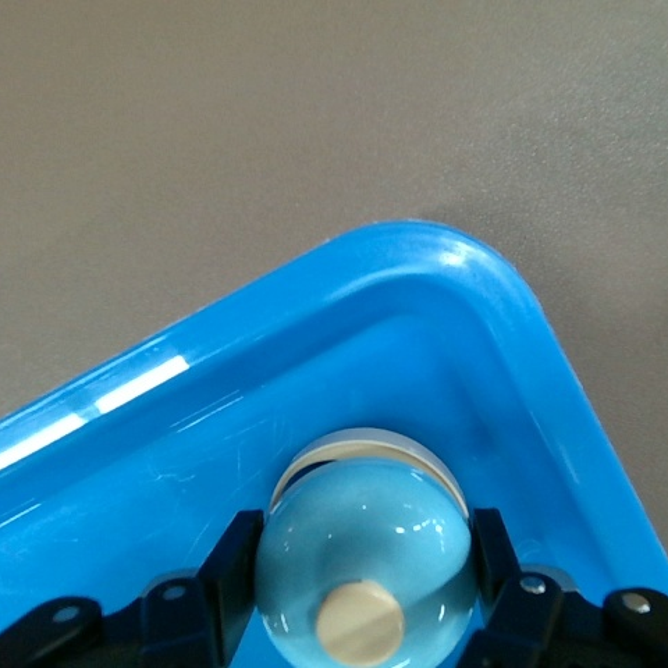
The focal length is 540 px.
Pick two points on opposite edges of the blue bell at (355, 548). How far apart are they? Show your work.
Actual span ≈ 5.3 cm
Opposite edges: (258, 548), (472, 548)
Span in pixels = 472 − 258 = 214 px
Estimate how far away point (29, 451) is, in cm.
13.4
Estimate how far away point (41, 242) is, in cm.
16.7
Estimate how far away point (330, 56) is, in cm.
16.1
